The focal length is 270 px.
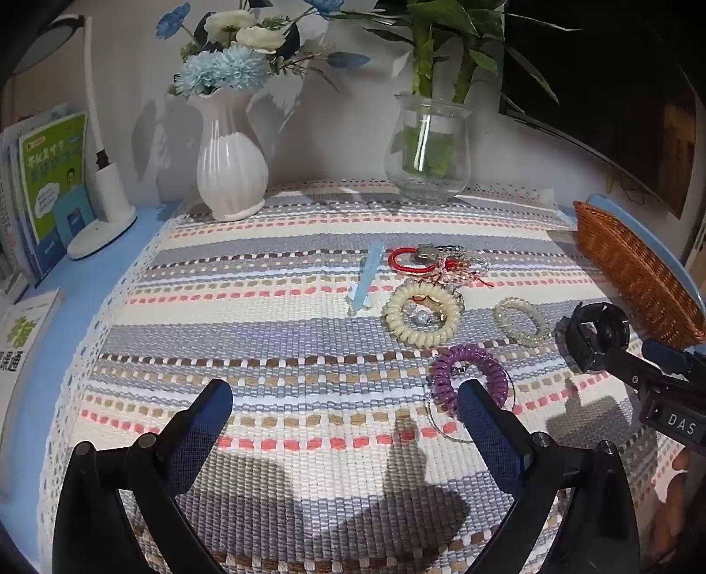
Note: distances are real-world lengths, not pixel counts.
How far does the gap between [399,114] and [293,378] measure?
1.165 ft

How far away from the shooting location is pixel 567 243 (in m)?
0.318

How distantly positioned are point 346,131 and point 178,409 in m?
0.426

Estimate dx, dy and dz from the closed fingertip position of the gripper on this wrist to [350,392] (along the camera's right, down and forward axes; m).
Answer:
(0.002, 0.020, 0.027)

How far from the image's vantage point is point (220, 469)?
0.116m

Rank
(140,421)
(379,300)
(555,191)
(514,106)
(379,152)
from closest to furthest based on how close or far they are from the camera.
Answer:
(140,421) → (379,300) → (514,106) → (379,152) → (555,191)

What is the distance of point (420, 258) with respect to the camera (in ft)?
0.815

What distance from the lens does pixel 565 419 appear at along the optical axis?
13.1cm

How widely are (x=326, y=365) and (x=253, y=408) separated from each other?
54mm

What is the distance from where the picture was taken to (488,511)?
9.8 cm

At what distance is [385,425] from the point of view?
141 mm

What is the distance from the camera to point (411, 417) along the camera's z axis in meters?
0.145

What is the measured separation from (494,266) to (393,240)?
113 millimetres

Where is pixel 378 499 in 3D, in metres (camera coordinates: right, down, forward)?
(0.016, 0.099, 0.110)

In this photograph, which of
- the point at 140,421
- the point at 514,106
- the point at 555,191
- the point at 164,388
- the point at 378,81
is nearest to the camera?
the point at 140,421

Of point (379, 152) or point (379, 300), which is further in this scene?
point (379, 152)

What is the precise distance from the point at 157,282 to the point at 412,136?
357 millimetres

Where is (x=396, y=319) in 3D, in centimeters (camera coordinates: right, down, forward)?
(3.5, 1.3, 19.3)

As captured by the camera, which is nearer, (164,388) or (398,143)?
(164,388)

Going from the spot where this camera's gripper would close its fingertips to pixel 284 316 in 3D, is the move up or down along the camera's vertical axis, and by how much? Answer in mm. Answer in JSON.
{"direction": "up", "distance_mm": 24}

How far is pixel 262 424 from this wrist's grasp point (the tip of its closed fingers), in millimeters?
60

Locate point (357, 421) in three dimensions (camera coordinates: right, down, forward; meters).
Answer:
(0.006, 0.067, 0.144)

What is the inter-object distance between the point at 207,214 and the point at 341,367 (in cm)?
30.9

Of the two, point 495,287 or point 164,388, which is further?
point 495,287

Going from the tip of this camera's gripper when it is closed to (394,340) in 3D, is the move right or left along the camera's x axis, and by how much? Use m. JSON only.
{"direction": "right", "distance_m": 0.034}

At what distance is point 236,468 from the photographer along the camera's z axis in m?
0.118

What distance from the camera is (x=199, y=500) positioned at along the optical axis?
0.328 feet
